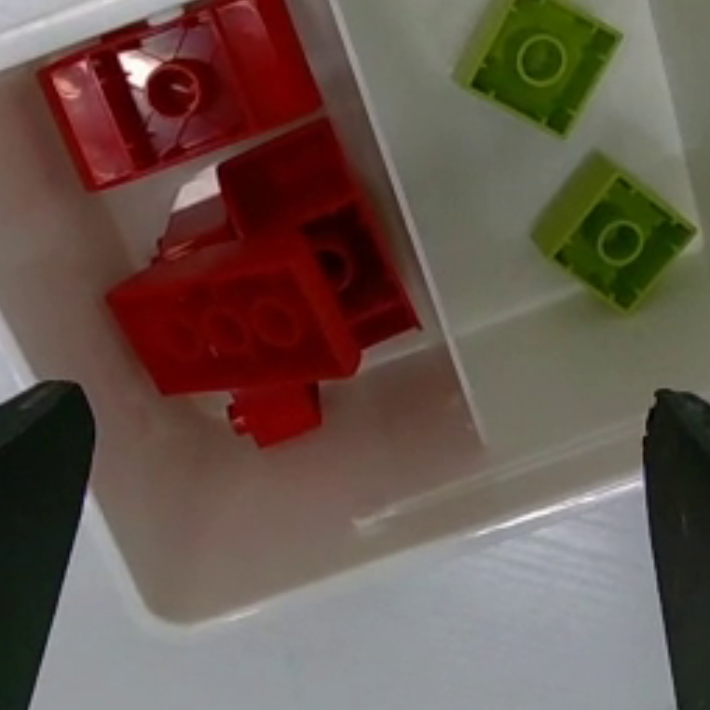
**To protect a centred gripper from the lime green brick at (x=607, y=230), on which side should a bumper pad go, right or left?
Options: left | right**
right

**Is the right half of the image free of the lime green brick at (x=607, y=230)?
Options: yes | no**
no

